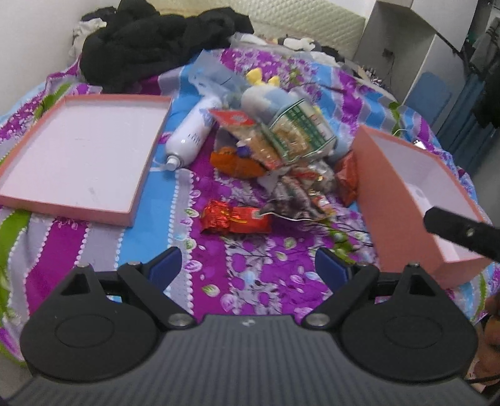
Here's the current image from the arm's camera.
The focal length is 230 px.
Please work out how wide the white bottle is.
Approx. 5.5 cm.
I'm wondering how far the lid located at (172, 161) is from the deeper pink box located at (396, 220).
Approx. 37.5 cm.
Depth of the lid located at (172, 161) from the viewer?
Approx. 35.9 cm.
